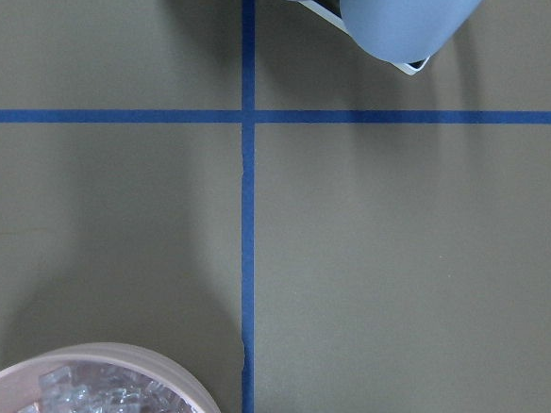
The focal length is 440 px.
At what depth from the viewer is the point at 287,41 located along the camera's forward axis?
343 millimetres

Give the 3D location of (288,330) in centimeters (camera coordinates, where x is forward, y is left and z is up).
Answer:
(36.0, -1.1, -10.2)

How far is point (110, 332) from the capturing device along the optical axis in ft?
1.18

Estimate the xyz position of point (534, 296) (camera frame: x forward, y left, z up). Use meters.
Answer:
(0.360, -0.214, -0.075)

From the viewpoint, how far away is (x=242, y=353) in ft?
1.18

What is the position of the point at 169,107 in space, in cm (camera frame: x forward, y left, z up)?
(34.6, 8.4, 7.8)

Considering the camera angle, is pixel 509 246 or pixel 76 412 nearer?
pixel 76 412

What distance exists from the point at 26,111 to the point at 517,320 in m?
0.43

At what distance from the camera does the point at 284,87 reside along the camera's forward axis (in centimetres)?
34.6

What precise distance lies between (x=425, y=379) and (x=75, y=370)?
278 millimetres

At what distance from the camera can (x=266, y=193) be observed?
0.35 meters

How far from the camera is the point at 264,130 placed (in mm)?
348

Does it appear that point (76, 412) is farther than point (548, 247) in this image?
No

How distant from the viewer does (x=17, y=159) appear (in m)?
0.35

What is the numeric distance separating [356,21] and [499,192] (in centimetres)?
18.7

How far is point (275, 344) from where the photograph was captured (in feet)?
1.18

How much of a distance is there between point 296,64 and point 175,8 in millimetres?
104

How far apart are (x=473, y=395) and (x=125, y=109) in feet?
1.22

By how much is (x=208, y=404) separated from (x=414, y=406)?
183 millimetres

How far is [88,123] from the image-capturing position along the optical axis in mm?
346
